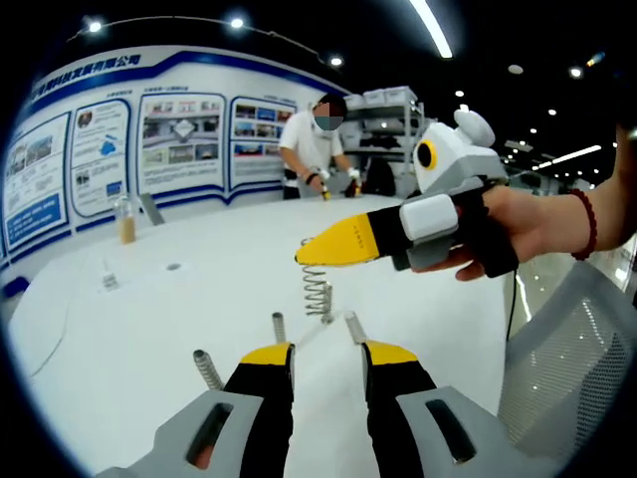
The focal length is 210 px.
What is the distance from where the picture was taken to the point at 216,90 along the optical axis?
1582 millimetres

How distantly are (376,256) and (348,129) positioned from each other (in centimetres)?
301.9

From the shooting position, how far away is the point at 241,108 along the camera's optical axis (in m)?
1.886

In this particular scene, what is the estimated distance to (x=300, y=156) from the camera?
1.453 meters

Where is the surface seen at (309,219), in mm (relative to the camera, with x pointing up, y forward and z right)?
(99, 848, -60)

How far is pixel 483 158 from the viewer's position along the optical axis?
11.6cm

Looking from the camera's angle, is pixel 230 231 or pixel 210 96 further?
pixel 210 96

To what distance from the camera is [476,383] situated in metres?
0.148

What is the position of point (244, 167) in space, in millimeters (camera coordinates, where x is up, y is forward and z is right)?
(874, 2187, -909)

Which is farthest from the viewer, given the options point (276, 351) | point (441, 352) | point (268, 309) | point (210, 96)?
point (210, 96)

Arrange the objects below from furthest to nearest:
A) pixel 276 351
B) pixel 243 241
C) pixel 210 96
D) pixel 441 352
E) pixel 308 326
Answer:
pixel 210 96, pixel 243 241, pixel 308 326, pixel 441 352, pixel 276 351

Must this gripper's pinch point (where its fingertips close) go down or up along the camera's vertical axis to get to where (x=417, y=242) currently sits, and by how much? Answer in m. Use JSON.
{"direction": "up", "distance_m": 0.059}

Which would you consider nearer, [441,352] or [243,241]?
[441,352]

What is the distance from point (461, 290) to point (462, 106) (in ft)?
16.329

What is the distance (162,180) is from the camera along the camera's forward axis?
60.06 inches

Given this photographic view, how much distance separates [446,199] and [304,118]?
1560 millimetres

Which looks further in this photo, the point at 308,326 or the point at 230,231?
the point at 230,231

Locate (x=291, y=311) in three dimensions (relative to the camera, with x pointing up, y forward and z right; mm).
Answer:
(-98, 295, -48)

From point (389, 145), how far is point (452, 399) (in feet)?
7.922

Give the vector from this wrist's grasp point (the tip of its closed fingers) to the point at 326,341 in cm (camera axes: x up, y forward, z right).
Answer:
(-5.9, 12.3, 0.0)

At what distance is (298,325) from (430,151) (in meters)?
0.251

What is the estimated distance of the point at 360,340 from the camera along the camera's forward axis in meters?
0.233

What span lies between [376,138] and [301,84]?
55.78 inches

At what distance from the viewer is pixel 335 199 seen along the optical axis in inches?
57.57

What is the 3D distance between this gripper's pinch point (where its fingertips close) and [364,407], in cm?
10.4

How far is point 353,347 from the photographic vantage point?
0.229m

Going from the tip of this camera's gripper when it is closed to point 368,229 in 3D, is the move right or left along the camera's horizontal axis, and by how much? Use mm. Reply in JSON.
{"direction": "right", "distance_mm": 21}
